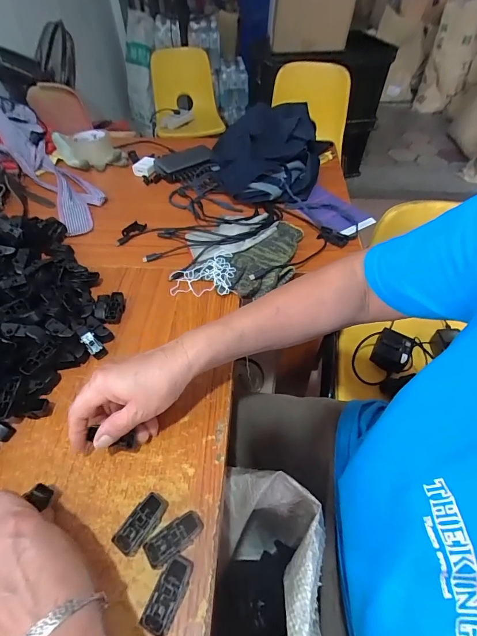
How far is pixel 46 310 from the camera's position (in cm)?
44.5

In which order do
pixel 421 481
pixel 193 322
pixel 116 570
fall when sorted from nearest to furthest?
pixel 421 481 → pixel 116 570 → pixel 193 322

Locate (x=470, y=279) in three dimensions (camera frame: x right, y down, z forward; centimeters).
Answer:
(17.5, -2.9, 25.7)

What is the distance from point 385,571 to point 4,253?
0.619m

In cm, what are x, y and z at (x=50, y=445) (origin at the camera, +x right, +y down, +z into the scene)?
(-20.3, 13.8, 36.8)

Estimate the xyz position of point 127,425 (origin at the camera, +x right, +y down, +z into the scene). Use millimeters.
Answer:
(-105, 102, 321)

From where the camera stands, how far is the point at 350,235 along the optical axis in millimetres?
603

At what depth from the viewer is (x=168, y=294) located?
0.509 metres

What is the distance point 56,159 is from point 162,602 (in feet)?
2.826

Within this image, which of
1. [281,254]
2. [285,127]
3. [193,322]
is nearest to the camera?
[193,322]

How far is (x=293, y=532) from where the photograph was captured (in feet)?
1.417

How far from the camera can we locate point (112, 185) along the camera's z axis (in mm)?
694

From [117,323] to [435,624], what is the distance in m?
0.433

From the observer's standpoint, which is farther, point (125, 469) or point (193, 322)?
point (193, 322)

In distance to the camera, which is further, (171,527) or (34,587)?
(171,527)

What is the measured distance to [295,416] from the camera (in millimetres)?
491

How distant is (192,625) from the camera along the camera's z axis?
0.275m

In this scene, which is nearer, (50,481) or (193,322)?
(50,481)

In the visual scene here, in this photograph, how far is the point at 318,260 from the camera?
56.2cm

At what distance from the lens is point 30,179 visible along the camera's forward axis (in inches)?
28.42

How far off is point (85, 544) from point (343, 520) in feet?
0.796

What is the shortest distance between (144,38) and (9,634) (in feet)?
9.633

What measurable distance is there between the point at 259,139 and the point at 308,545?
28.79 inches
